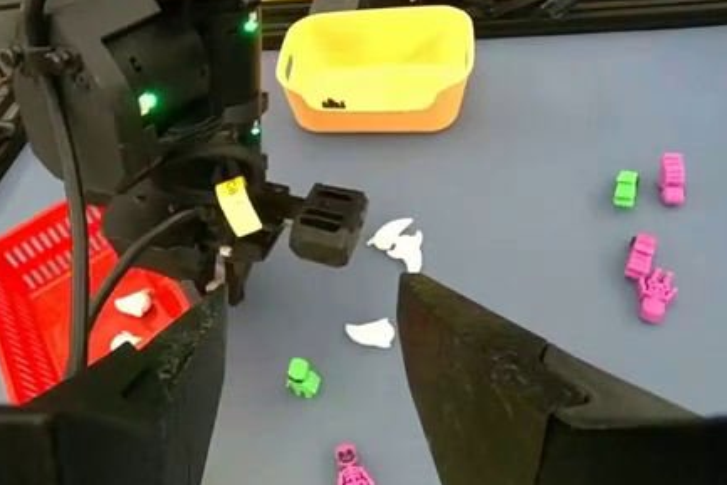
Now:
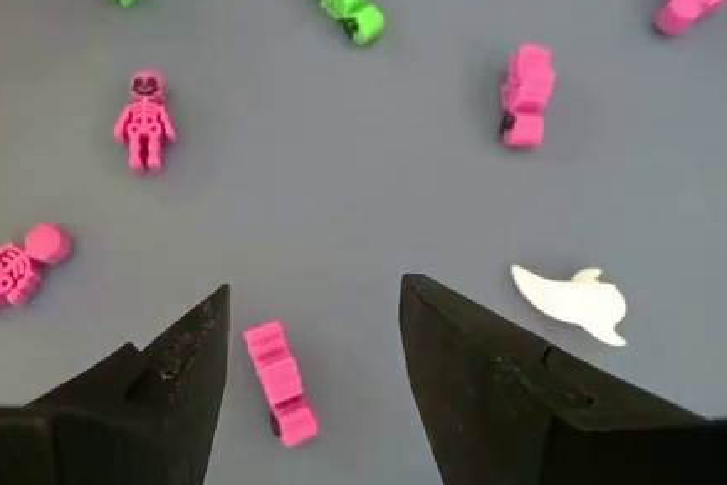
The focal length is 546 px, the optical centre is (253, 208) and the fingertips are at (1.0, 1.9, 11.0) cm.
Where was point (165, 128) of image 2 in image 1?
[368, 481]
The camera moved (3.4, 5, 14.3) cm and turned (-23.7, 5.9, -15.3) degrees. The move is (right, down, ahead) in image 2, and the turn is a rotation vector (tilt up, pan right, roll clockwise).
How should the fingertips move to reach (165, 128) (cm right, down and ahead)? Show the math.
Match in image 1: (368, 481)
Lens distortion: small
Without the rotation = (368, 481) rotated by (23.7, -5.9, 15.3) degrees = (262, 247)
Disparity in y = 247 - 128 = 119 px
Pixels from centre = 247 - 208 = 39 px
Depth = (focal length * move down - pixels from centre * move ahead) / disparity = (546 * 5 - 39 * 14.3) / 119 = (2730 - 557.7) / 119 = 2172.3 / 119 = 18.3 cm
Right of the camera = (x - centre x) * depth / focal length = (165 - 253) * 18.3 / 546 = -2.9 cm
Down from the camera = (y - centre y) * depth / focal length = (128 - 208) * 18.3 / 546 = -2.7 cm
From the fingertips = (right, down, depth) - fingertips = (-2.9, -2.7, 18.3) - (1.0, 1.9, 11.0) = (-3.9, -4.6, 7.3) cm
Would the fingertips close on that exact spot? no
